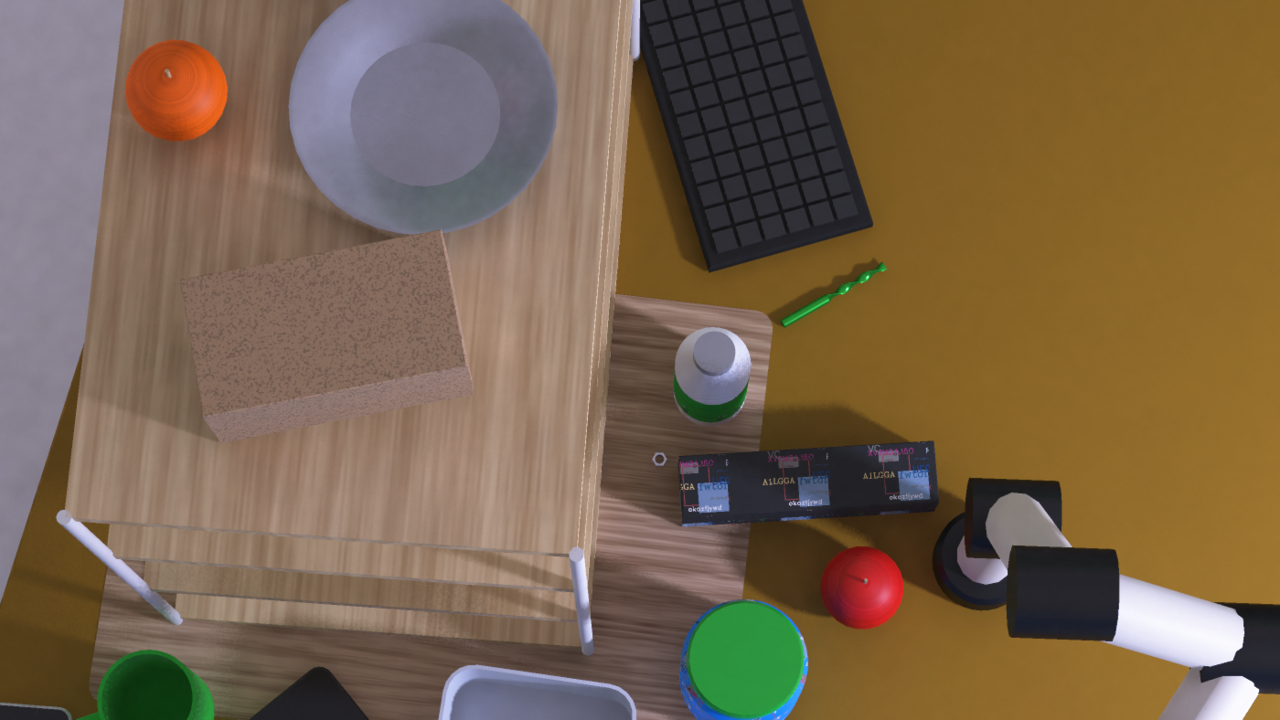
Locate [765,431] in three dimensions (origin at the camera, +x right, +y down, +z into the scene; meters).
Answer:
(0.094, 0.054, 2.255)

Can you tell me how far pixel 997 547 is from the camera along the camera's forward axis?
195.0 cm

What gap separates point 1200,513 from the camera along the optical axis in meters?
2.241

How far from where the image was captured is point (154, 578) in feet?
6.786

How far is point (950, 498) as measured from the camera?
2.244 metres

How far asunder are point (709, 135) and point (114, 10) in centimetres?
99.0

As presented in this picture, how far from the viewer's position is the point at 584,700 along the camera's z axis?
2206 mm

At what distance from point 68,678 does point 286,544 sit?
1.200ft

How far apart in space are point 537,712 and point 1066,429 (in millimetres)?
450

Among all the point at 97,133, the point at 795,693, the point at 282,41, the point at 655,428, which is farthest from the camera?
the point at 97,133

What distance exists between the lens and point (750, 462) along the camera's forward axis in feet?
7.235

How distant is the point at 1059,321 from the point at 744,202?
25.5 centimetres

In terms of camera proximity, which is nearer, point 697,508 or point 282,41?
point 282,41

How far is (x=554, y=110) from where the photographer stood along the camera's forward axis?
181.5 cm

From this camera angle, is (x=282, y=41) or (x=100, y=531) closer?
(x=282, y=41)

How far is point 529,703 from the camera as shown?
2206mm

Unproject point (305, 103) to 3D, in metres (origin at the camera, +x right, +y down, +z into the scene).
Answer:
(-0.203, -0.156, 1.820)
